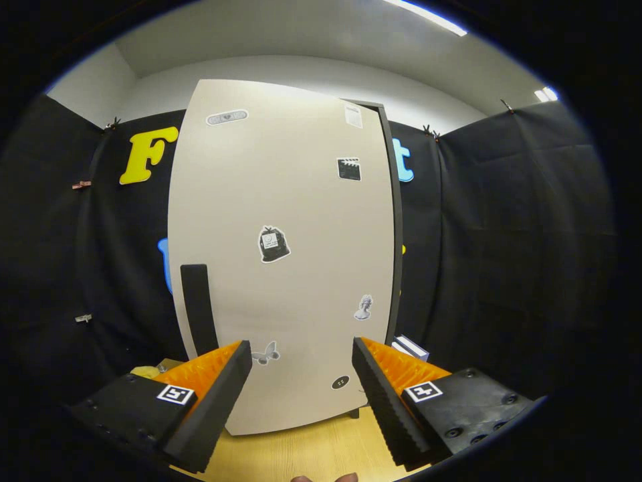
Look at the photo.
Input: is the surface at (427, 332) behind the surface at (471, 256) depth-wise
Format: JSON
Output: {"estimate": true}
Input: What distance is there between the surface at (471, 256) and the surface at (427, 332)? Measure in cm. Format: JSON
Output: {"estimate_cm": 52.0}
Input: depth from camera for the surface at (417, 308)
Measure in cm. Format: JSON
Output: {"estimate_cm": 99.4}
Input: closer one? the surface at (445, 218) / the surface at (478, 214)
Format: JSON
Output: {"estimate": "surface at (478, 214)"}
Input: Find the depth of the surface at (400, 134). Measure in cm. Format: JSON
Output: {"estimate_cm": 98.9}
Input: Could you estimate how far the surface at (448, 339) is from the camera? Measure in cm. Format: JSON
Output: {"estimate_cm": 90.2}
